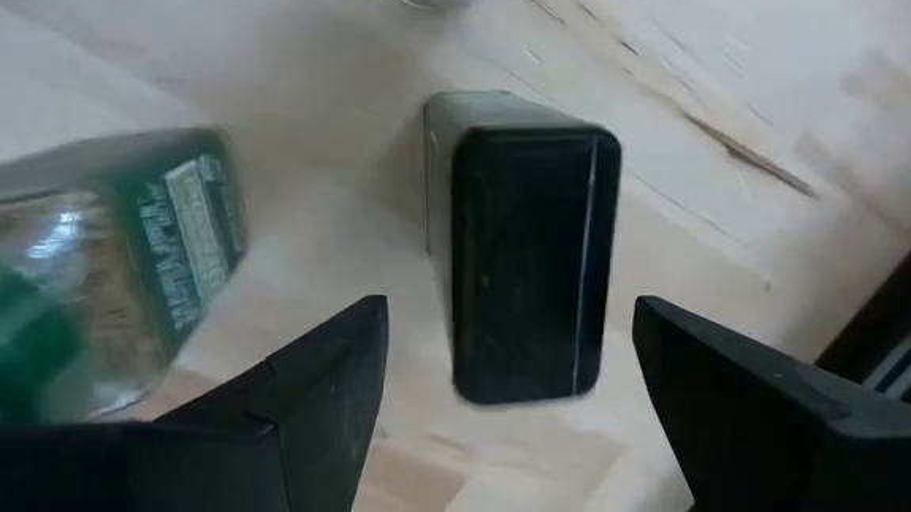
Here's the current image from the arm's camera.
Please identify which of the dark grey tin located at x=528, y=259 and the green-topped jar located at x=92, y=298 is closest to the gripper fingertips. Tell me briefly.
The closer one is the dark grey tin.
